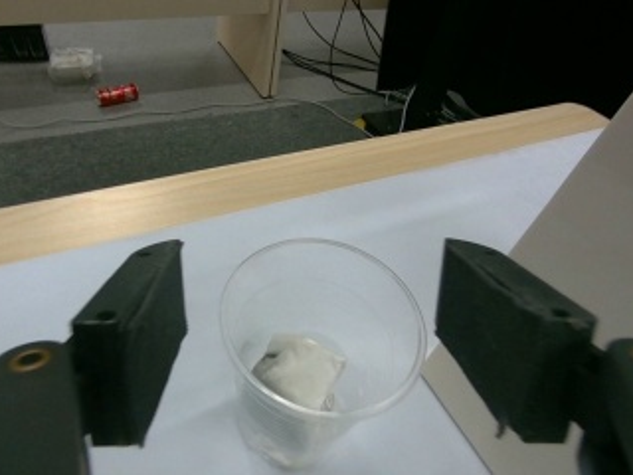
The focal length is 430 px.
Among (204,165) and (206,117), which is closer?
(204,165)

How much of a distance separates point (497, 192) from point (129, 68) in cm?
171.3

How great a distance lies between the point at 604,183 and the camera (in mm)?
136

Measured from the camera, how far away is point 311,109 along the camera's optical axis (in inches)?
65.98

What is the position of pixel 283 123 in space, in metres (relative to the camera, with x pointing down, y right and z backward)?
(-0.418, -0.123, -1.574)

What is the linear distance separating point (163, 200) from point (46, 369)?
0.281 metres

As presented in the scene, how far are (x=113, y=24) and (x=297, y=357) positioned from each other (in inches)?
87.10

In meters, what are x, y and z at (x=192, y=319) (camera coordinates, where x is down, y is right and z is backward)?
(0.047, -0.070, -0.238)

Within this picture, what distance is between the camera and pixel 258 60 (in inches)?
64.34

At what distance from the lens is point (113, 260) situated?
0.839 ft

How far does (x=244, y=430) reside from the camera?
0.193 m

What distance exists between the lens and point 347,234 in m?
0.308

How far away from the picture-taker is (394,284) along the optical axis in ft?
0.532

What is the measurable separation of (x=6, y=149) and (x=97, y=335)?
4.993 feet

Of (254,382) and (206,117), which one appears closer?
(254,382)

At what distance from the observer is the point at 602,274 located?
0.144 m

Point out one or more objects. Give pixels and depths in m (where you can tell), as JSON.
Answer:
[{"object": "small white packet", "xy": [301, 373], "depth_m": 0.190}, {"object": "clear plastic cup", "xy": [321, 347]}]

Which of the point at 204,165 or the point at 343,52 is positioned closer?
the point at 204,165
